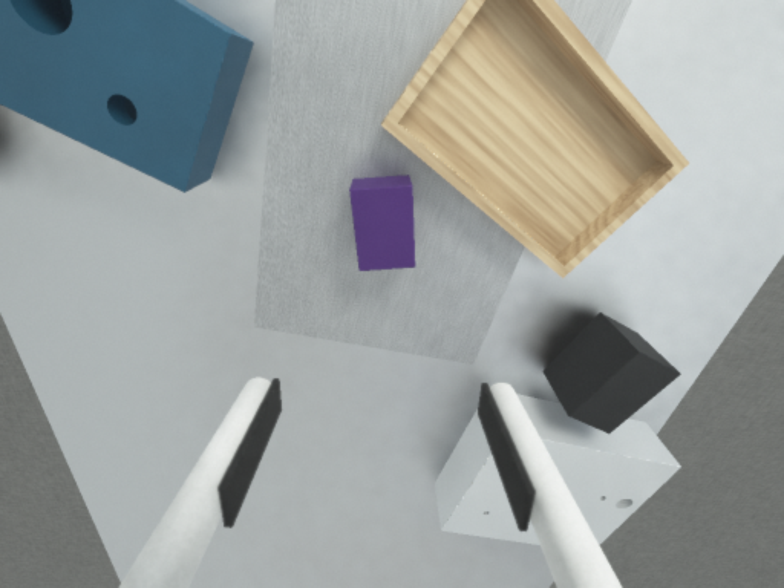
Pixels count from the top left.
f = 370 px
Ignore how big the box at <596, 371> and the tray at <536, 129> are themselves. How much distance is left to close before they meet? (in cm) 7.2
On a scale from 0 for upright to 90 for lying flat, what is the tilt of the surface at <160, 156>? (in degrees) 90
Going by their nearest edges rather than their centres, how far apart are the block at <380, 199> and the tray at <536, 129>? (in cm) 1.6
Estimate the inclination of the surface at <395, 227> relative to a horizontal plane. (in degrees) 0
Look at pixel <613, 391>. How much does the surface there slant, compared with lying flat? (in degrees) 0
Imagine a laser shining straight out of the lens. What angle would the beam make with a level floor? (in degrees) 61
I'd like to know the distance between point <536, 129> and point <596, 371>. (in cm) 20.7
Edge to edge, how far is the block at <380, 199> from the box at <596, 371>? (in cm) 18.6
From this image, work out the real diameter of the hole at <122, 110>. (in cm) 1.6
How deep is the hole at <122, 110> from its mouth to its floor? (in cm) 1.7
